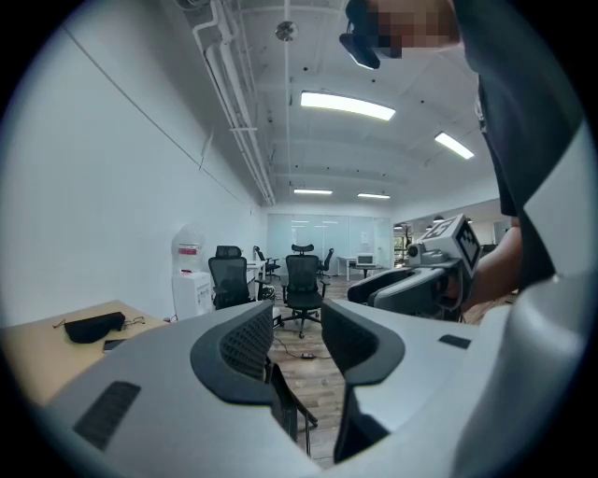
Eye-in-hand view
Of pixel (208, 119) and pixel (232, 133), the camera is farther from pixel (232, 133).
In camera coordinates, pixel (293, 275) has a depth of 2.1 metres.
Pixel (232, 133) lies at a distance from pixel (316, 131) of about 1.9 metres.
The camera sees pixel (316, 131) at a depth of 2.9 metres.
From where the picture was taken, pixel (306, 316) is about 1.9 metres away.
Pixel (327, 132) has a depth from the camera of 2.9 metres.
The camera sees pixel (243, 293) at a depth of 1.7 metres.
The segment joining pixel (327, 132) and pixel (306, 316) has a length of 3.8 metres.
